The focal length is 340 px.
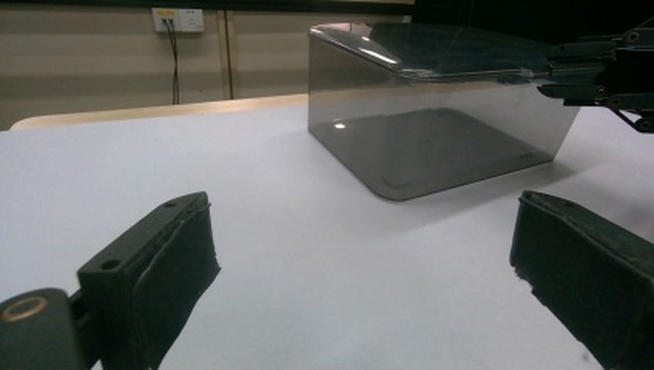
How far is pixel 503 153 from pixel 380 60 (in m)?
0.146

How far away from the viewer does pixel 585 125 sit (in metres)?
0.444

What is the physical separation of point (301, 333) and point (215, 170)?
169mm

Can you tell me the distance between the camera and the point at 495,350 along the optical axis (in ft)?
0.540

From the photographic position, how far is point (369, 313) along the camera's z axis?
0.178 meters

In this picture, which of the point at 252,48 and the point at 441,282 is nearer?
the point at 441,282

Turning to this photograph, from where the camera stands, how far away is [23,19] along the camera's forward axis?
40.99 inches

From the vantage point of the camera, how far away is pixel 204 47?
4.373 feet

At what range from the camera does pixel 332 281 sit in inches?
7.65

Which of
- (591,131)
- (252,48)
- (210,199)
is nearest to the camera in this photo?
(210,199)

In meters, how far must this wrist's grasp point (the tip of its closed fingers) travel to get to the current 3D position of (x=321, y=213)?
0.135

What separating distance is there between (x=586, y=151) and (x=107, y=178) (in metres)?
0.481

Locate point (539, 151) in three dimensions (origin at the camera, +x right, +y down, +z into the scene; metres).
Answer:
(0.204, -0.032, 0.321)

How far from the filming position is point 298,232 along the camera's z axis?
0.228m

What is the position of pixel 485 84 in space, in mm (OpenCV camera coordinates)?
(112, -72, 236)

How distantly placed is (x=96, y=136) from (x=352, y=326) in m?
0.304

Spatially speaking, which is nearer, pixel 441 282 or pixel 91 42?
pixel 441 282

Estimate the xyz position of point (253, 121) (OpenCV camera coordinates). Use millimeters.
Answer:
(-82, -72, 374)

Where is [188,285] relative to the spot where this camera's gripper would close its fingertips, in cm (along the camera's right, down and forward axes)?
(-4.2, 1.6, -3.5)

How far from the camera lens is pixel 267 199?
255mm

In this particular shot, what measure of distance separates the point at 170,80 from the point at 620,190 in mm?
1420

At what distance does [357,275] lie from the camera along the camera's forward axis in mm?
199

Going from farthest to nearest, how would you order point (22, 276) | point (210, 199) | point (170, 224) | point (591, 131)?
point (591, 131) → point (210, 199) → point (22, 276) → point (170, 224)

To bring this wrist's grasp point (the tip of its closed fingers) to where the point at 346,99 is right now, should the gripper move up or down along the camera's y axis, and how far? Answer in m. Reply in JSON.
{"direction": "up", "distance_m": 0.079}

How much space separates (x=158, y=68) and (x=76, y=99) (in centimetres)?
30.6

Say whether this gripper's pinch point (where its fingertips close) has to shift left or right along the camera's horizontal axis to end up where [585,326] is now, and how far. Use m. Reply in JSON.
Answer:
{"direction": "right", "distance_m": 0.047}

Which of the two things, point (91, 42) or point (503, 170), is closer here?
point (503, 170)
